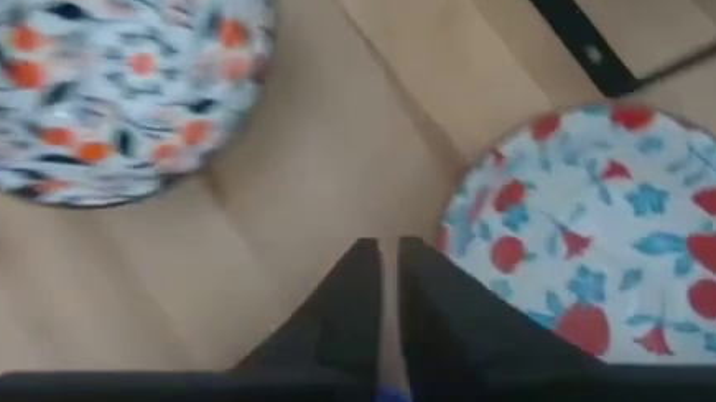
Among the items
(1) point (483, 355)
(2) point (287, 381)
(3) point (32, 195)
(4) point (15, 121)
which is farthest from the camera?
(4) point (15, 121)

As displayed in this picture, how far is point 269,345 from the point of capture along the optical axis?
6.4cm

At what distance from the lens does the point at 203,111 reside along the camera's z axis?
0.205 meters

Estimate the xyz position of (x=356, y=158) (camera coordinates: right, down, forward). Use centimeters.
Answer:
(-0.1, -1.8, 22.4)

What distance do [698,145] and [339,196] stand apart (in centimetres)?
12.8

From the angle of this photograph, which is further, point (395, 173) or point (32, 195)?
point (395, 173)

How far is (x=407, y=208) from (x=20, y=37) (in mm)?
166

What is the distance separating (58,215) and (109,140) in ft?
0.142

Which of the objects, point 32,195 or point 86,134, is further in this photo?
point 86,134

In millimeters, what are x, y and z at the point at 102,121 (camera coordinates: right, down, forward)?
(-102, -32, 208)

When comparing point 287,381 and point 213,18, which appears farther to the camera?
point 213,18

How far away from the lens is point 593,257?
186mm

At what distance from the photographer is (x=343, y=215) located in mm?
223

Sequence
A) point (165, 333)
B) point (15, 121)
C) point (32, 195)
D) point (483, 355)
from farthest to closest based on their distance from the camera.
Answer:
1. point (165, 333)
2. point (15, 121)
3. point (32, 195)
4. point (483, 355)

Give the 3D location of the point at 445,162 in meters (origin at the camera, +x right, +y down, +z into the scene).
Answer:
(0.036, -0.016, 0.225)

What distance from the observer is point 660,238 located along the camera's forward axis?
18.3 centimetres

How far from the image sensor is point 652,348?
18.3 centimetres

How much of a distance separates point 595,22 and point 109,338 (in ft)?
0.804

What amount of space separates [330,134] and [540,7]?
106 millimetres

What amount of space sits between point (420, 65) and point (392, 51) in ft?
0.043

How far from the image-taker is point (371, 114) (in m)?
0.225

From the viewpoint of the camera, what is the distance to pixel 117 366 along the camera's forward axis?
0.720 ft

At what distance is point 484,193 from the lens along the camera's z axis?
0.568ft
